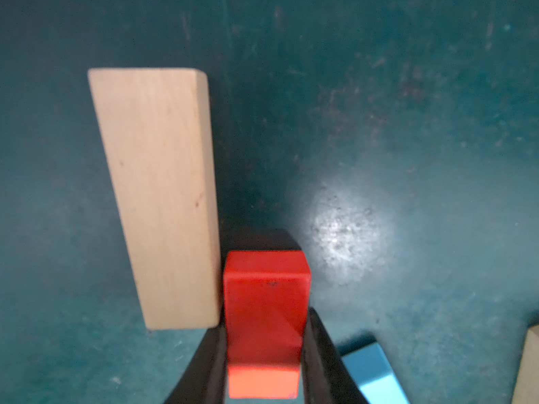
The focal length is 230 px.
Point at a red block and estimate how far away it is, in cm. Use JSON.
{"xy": [266, 306], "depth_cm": 7.5}
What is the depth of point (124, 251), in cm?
8.1
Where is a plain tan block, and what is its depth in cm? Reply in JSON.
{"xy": [159, 196], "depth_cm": 6.0}
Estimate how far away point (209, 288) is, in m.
0.070
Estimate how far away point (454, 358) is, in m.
0.103
